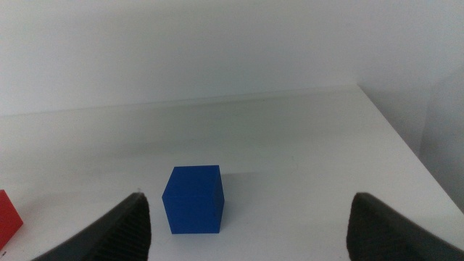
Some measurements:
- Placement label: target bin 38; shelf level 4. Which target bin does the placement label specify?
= Bin 38
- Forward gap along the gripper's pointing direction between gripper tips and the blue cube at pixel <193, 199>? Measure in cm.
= 16.6
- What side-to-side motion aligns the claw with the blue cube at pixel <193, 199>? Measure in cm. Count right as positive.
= -4.1
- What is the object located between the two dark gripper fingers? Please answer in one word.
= Cube
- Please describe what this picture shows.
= A blue cube rests on a plain grey surface between two dark, blurred gripper fingers, with part of a red object visible at the left edge.
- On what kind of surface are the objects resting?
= A plain, light grey surface
